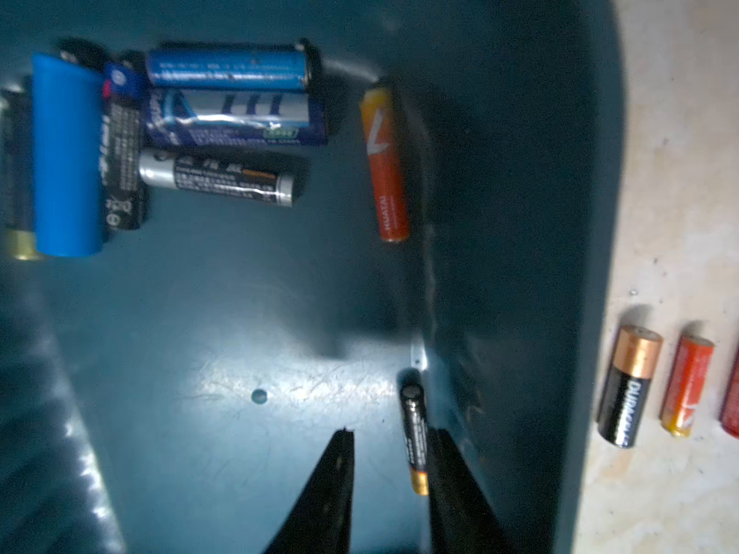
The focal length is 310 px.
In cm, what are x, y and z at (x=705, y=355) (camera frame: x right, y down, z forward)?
(14.4, 3.1, 12.9)

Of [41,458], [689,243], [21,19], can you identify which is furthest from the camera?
[689,243]

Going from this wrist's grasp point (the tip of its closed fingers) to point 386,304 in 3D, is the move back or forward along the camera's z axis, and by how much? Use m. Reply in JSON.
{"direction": "forward", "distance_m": 0.021}

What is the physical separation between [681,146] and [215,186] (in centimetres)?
16.9

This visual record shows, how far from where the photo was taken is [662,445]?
5.97 inches

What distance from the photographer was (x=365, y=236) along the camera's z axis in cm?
10.9

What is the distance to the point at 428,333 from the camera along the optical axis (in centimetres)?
12.0

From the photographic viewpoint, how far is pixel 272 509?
134 mm

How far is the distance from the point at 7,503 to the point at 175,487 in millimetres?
45

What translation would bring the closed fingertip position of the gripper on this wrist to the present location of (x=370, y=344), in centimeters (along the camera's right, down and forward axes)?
(-0.6, -2.6, 2.5)

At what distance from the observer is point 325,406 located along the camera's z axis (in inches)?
4.89

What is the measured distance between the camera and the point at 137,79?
88mm

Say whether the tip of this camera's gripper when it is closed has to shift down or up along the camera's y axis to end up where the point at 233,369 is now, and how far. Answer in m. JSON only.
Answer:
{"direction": "up", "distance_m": 0.018}

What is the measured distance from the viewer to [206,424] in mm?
120

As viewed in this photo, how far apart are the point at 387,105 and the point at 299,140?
29mm

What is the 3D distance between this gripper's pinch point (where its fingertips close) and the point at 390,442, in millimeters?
40

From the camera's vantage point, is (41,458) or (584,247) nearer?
(584,247)

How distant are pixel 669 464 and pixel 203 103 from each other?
0.817ft

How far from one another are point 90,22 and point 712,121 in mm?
209

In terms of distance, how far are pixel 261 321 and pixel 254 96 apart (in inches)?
2.66

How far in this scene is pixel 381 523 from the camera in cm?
14.1

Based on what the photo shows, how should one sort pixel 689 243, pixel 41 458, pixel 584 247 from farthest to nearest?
1. pixel 689 243
2. pixel 41 458
3. pixel 584 247

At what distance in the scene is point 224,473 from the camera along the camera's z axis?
12.7 centimetres

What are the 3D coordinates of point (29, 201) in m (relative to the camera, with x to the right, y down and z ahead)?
(-0.097, -0.020, 0.091)

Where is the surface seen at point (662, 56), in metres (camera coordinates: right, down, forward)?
(0.104, -0.073, 0.107)

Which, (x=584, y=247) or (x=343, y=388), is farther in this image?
(x=343, y=388)

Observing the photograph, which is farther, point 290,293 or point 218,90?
point 290,293
